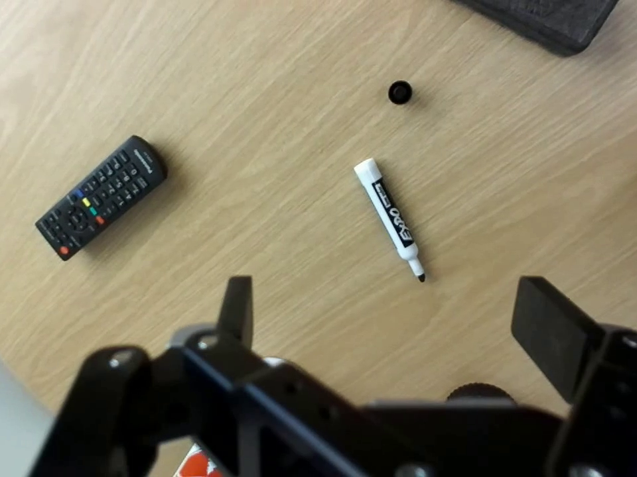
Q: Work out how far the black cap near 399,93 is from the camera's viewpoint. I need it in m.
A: 0.382
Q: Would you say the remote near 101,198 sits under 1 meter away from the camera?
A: yes
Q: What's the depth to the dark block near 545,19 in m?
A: 0.350
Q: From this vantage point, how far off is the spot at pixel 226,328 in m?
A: 0.124
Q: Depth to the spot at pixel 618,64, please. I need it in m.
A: 0.374
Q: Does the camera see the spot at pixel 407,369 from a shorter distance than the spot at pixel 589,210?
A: no
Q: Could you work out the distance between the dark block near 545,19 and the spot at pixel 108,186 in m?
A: 0.387
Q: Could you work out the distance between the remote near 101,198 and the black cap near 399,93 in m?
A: 0.292
